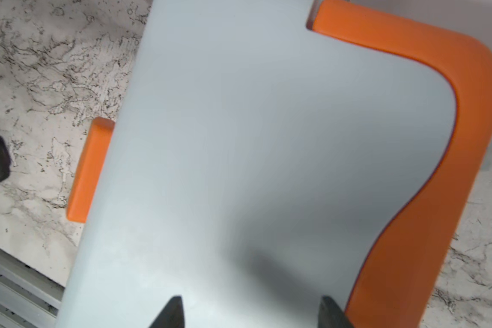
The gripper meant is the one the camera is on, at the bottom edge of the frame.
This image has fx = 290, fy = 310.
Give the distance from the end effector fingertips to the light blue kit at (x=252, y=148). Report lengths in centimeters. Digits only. 5.8
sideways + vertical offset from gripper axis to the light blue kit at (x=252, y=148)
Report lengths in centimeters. 0.1 to the left, then 3.6 up
